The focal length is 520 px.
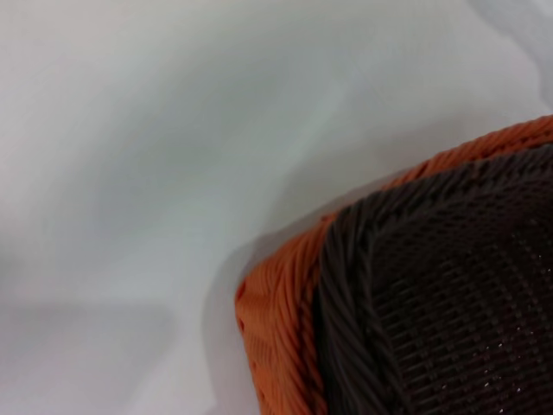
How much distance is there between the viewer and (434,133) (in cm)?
37.0

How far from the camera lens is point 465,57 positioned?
384mm

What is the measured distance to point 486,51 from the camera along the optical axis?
40.0 centimetres

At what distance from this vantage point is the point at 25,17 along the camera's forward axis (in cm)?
21.5

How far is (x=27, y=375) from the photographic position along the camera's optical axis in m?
0.225

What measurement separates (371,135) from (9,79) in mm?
207

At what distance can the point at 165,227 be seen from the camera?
0.845 feet

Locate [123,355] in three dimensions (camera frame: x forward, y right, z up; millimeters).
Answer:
(250, -75, -70)

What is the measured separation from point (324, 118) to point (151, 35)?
0.112 meters

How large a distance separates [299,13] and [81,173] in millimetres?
150

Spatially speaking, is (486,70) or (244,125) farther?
(486,70)

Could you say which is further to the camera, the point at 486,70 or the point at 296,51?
the point at 486,70

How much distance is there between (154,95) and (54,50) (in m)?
0.046

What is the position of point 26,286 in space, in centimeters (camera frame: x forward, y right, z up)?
(22.3, -10.8, -3.3)

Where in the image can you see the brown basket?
[450, 294]

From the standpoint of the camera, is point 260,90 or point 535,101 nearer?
point 260,90

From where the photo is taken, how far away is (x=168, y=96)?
25.3 cm

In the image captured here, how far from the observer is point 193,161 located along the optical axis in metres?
0.264
